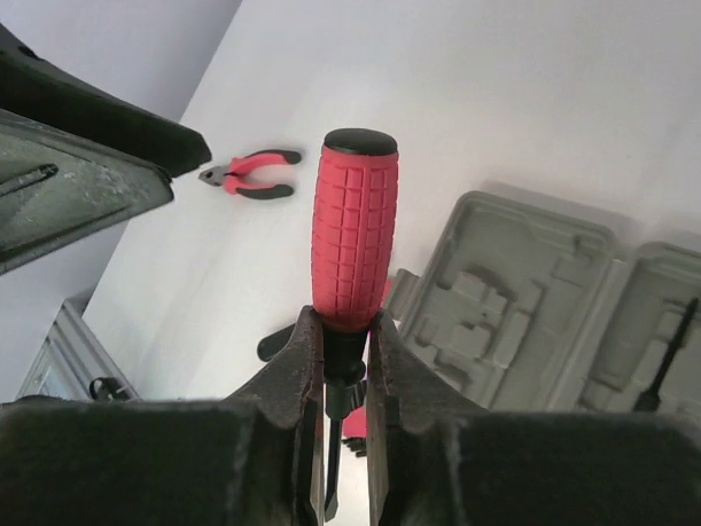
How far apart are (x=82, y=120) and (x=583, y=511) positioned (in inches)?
8.20

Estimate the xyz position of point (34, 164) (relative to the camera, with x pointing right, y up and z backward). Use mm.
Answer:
(-99, 31, -141)

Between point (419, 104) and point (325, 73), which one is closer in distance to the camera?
point (419, 104)

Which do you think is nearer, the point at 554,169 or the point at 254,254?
the point at 554,169

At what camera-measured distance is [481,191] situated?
35.8cm

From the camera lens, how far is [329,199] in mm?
112

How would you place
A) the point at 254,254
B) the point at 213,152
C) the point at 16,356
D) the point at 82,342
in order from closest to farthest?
the point at 254,254, the point at 213,152, the point at 82,342, the point at 16,356

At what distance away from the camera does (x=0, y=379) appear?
0.706 metres

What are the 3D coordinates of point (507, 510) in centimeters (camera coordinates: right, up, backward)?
(1.1, -1.7, -3.0)

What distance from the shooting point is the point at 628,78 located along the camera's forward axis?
33.6 cm

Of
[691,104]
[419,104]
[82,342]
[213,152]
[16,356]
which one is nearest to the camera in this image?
[691,104]

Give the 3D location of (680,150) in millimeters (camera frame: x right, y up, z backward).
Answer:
(228, 78, -305)

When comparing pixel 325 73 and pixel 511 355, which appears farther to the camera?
pixel 325 73

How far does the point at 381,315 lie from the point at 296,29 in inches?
21.75

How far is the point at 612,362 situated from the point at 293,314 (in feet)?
0.931

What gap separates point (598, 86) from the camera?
346 mm

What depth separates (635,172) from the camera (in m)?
0.317

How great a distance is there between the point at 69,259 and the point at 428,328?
2.026ft

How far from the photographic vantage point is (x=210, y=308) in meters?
0.527

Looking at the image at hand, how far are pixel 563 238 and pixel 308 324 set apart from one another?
10.28 inches

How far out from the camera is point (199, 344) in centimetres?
52.3

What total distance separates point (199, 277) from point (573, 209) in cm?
42.1

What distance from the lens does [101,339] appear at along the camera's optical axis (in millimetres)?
641
